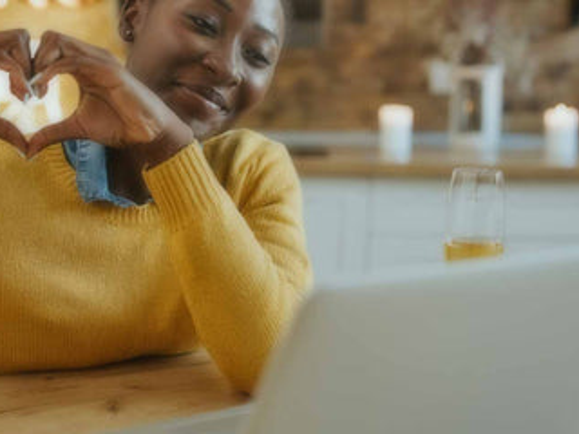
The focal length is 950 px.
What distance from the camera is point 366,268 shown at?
2606 millimetres

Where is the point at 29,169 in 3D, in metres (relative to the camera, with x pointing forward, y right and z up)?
(0.99, -0.28, 0.05)

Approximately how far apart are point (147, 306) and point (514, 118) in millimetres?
2411

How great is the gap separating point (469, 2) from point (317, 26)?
1.62ft

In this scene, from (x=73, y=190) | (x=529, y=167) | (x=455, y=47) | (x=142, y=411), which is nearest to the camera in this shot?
(x=142, y=411)

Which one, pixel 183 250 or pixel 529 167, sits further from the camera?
pixel 529 167

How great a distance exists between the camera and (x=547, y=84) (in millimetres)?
3197

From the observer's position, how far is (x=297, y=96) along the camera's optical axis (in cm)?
315

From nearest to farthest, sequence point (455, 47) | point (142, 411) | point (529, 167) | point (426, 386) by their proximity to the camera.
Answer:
point (426, 386)
point (142, 411)
point (529, 167)
point (455, 47)

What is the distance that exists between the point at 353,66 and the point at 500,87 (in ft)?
1.54

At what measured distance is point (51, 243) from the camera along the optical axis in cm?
97

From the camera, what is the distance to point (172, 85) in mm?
1006

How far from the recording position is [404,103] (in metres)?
3.18

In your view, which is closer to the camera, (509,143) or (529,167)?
(529,167)

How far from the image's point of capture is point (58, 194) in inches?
38.8

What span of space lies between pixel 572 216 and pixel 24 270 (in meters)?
1.91

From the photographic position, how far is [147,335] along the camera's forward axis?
1.00m

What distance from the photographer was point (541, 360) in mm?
554

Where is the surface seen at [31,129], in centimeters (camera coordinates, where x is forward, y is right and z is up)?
(220, -61, 21)

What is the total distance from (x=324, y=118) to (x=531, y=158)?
71 centimetres

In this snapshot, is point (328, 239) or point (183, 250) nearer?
point (183, 250)

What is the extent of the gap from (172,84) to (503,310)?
592 mm

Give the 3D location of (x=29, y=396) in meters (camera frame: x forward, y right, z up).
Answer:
(0.83, -0.23, -0.16)
